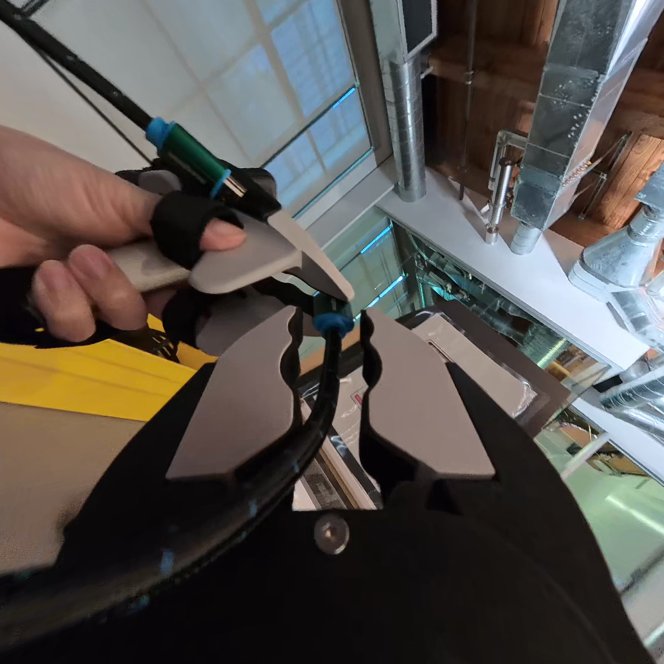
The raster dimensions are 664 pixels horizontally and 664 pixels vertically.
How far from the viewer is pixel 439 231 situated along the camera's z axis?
10.518ft

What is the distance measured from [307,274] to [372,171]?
4.09 metres

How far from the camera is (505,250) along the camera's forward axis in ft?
9.46

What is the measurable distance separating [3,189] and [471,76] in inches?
117.26

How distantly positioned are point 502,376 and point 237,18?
305.0cm

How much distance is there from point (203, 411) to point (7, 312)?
0.11 metres

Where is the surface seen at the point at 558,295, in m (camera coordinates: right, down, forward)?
(1.988, -0.327, 2.573)

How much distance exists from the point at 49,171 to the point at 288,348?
12.3cm

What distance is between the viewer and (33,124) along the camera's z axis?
1867mm

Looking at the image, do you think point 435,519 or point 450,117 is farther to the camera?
point 450,117

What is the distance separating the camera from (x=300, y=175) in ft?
10.73

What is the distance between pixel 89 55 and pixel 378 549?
296.8 cm

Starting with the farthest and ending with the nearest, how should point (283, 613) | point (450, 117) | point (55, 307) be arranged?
point (450, 117)
point (55, 307)
point (283, 613)

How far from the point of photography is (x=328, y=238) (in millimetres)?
3544

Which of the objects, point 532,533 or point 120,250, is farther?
point 120,250

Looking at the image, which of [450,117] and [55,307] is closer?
[55,307]

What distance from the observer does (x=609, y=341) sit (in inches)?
91.63

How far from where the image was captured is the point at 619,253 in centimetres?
205.2

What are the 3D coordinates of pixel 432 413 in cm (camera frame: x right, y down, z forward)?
(2.6, 2.1, 7.7)

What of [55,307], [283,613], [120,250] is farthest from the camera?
[120,250]

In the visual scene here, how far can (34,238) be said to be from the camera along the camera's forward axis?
0.435 ft

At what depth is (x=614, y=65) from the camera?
134.8 cm

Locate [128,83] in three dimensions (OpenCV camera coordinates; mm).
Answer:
(-1408, -1728, 2037)
